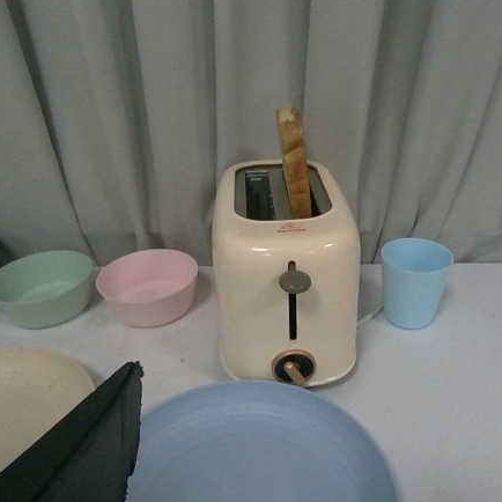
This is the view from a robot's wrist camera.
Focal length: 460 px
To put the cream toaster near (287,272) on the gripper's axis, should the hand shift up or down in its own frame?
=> down
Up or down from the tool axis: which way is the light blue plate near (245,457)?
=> down
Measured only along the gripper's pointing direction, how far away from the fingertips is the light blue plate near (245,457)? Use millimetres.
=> 166
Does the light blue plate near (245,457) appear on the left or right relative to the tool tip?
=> left
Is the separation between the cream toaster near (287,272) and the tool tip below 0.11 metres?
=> No
